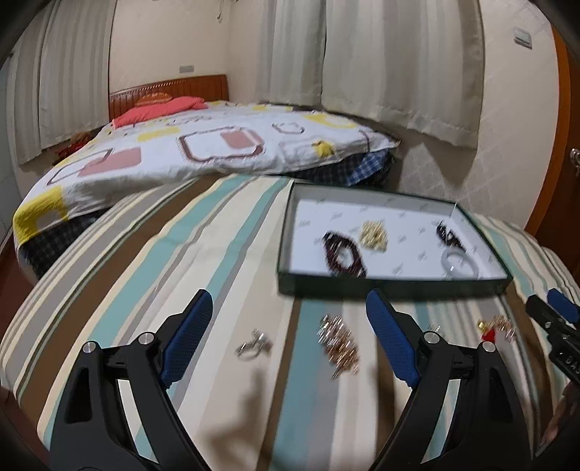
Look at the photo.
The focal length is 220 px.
depth reading for the striped cloth located at [188, 275] (centimeters): 22.9
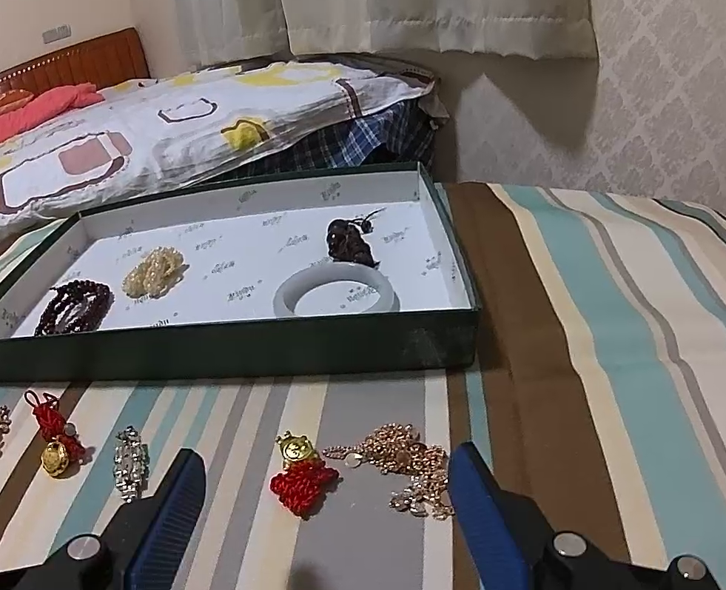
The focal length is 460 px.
depth reading for the spot at [152, 47] (centimeters): 210.4
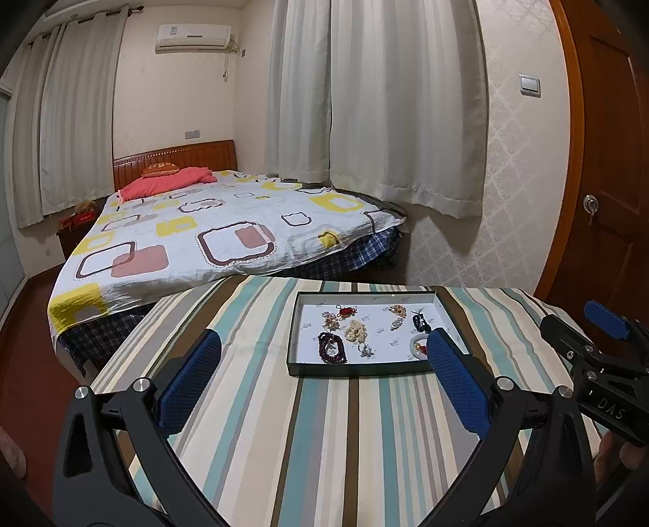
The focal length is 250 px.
depth reading for the striped table located at [325, 438] (centimeters): 27.9
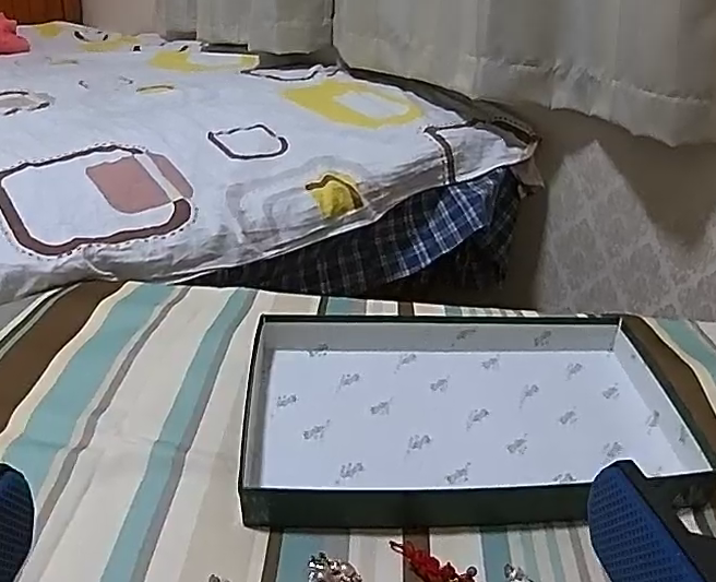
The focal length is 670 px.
depth reading for the box located at [253, 408] (centimeters): 46.6
